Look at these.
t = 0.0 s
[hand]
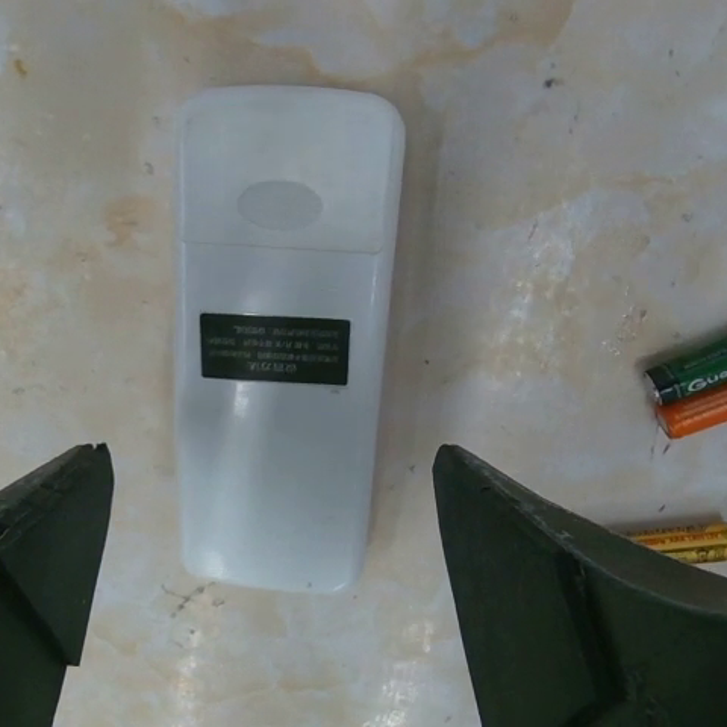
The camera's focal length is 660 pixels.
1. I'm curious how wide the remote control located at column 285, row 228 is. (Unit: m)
Roughly 0.051 m.
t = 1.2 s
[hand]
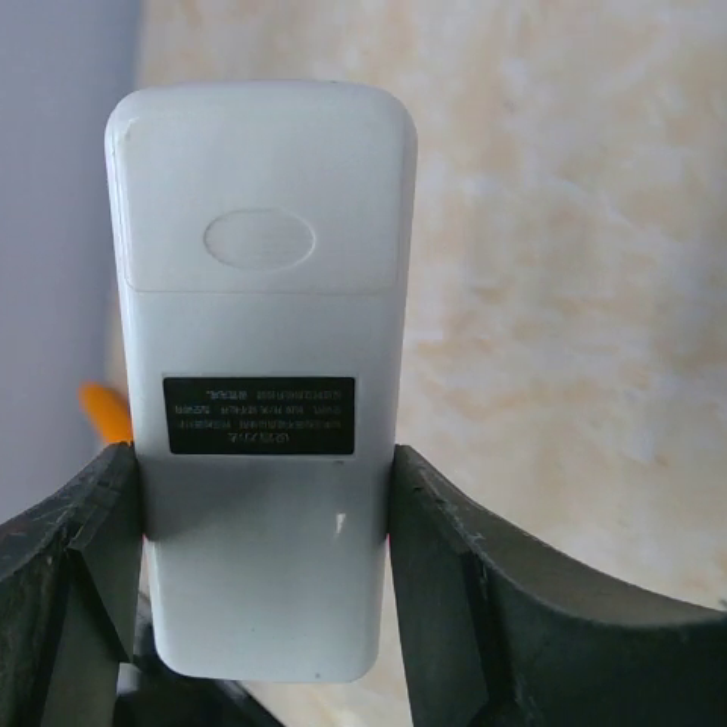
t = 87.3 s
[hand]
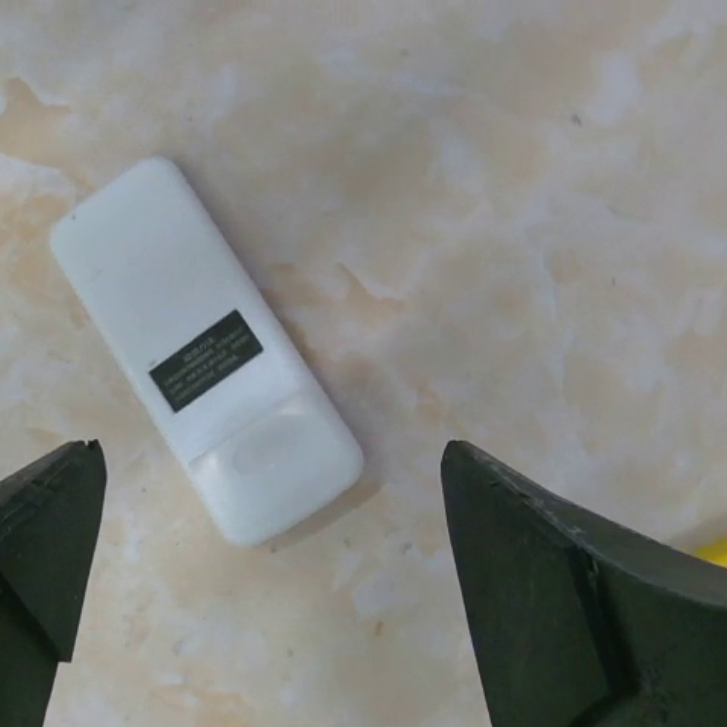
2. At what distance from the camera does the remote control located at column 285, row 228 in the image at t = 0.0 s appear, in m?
Maybe 0.152 m.
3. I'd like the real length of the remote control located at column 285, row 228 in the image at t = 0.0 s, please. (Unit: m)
0.133 m, roughly.
